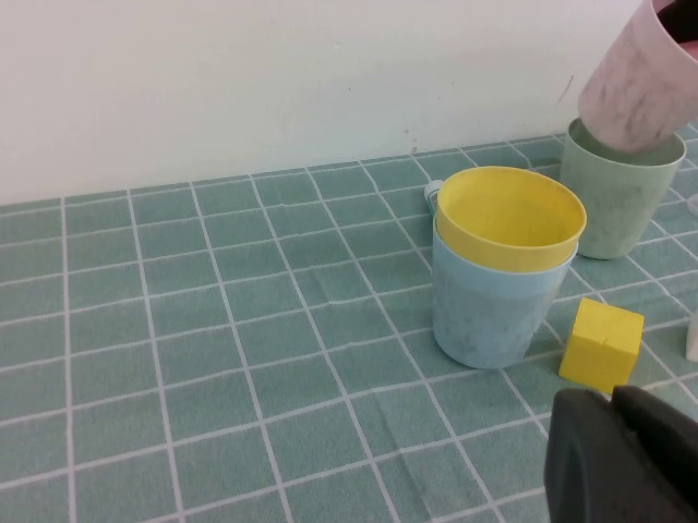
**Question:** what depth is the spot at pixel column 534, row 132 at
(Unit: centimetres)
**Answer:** about 66 centimetres

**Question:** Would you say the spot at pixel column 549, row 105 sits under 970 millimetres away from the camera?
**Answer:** yes

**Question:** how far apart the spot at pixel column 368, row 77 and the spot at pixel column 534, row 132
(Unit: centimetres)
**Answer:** about 20 centimetres

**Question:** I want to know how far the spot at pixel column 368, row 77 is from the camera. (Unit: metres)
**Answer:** about 0.56 metres

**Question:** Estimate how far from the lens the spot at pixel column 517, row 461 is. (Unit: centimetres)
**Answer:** about 36 centimetres

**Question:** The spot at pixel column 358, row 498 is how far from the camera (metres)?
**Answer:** about 0.33 metres

